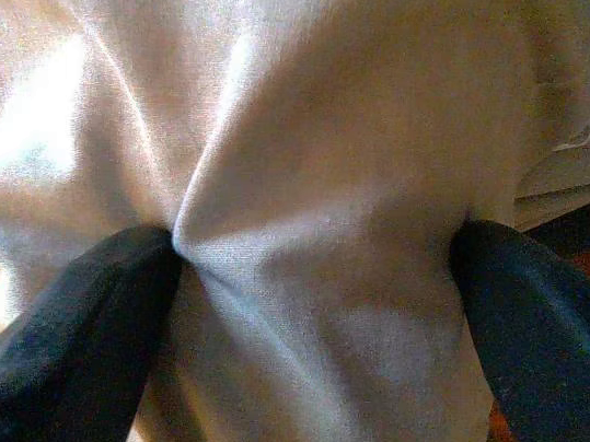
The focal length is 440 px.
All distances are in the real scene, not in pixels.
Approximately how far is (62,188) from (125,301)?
0.031 metres

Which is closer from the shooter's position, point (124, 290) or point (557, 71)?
point (124, 290)

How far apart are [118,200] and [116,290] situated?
1.06 inches

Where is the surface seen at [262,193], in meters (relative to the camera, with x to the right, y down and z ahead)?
(-0.006, -0.005, 0.078)

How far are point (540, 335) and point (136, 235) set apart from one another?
0.071 metres

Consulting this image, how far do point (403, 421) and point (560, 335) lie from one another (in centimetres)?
4.0

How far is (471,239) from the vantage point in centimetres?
8.7

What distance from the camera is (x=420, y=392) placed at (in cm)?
9.0

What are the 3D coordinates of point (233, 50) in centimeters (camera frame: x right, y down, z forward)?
(-1.0, -2.7, 7.0)

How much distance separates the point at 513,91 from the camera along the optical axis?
93 mm

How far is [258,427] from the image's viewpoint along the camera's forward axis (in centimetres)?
9.4

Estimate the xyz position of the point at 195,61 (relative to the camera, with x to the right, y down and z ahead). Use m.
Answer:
(-0.017, -0.027, 0.075)

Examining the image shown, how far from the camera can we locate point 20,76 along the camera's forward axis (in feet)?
0.295

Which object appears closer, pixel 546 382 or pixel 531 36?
pixel 546 382

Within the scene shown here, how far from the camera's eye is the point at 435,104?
8.0 cm

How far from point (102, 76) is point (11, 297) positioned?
5.0 cm

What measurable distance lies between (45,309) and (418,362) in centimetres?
6.8

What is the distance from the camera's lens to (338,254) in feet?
0.258

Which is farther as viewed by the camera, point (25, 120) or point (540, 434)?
point (25, 120)

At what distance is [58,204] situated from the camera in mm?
90

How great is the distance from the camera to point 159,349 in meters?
0.091
